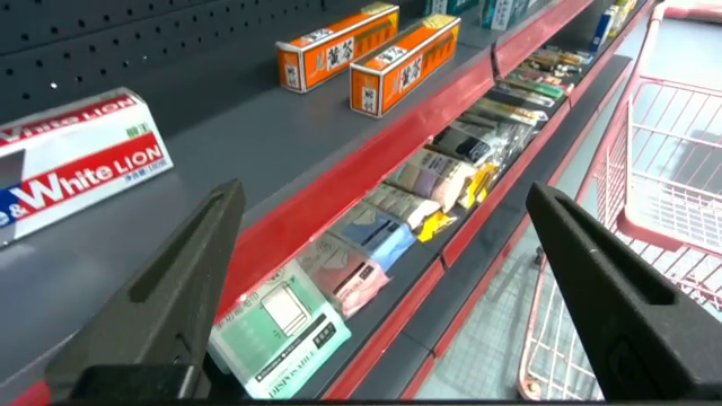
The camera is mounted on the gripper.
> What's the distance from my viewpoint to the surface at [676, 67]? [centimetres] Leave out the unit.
265.9
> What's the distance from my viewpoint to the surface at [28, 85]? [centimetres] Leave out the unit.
35.8
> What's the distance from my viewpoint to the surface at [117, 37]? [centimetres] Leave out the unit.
40.7
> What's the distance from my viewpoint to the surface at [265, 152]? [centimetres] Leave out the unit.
30.3
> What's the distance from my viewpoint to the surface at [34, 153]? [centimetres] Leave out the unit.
22.9
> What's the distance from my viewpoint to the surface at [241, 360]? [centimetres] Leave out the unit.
53.6
